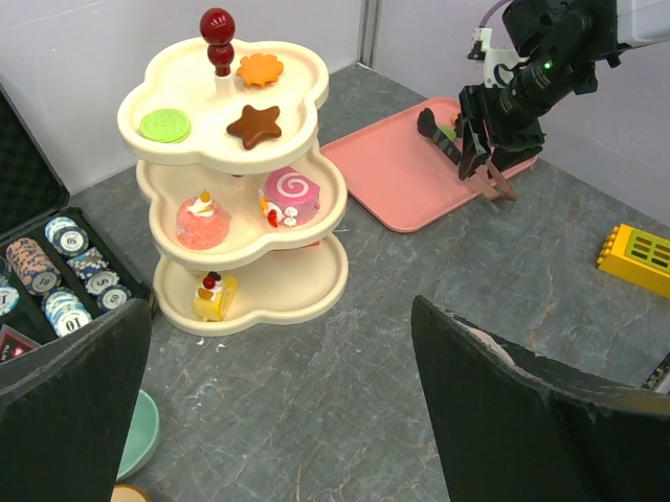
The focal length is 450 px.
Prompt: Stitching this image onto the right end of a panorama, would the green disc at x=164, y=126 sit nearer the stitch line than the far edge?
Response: Yes

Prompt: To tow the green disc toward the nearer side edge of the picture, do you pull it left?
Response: Yes

